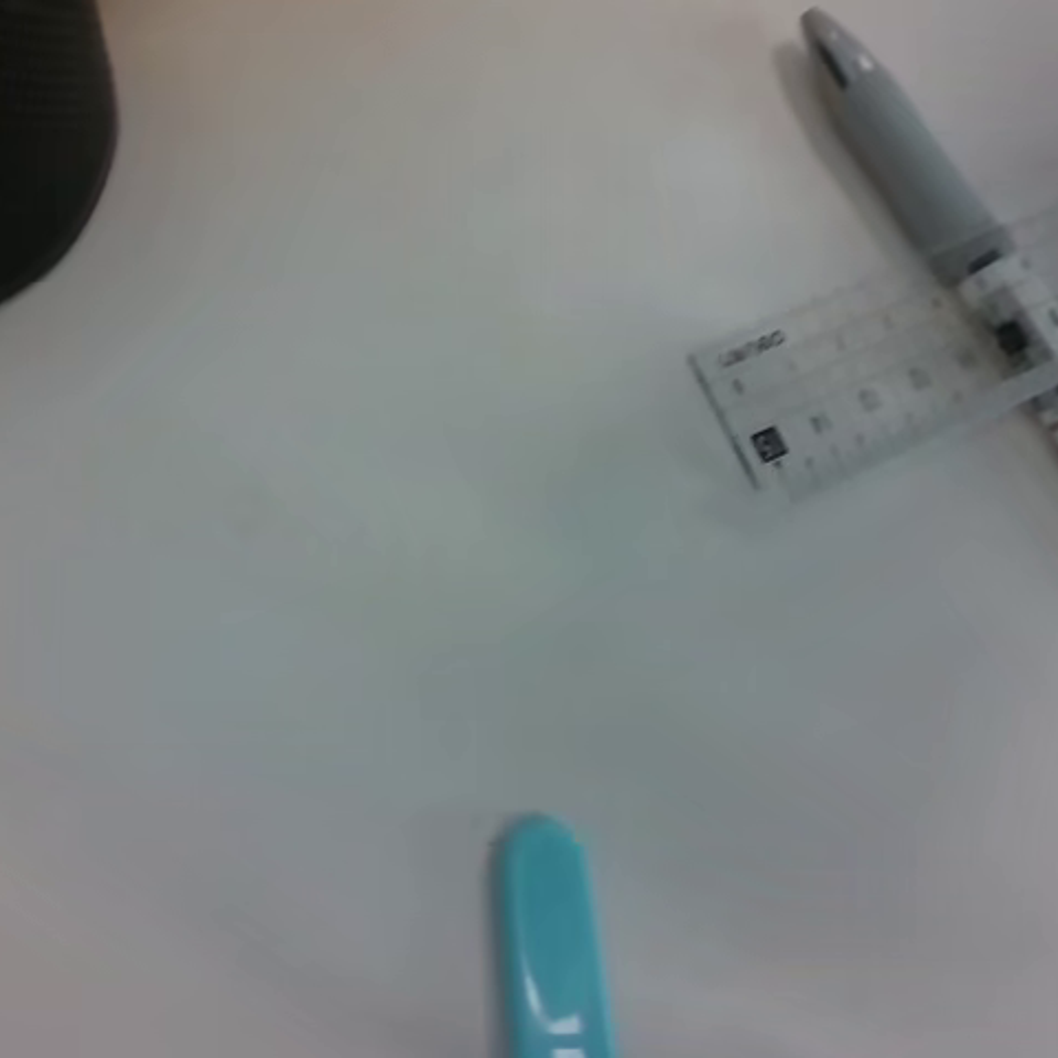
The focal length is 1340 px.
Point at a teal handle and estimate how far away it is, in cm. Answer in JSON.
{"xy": [547, 937], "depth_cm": 21.4}
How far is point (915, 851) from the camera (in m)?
0.225
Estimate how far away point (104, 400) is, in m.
0.230
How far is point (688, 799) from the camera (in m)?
0.224
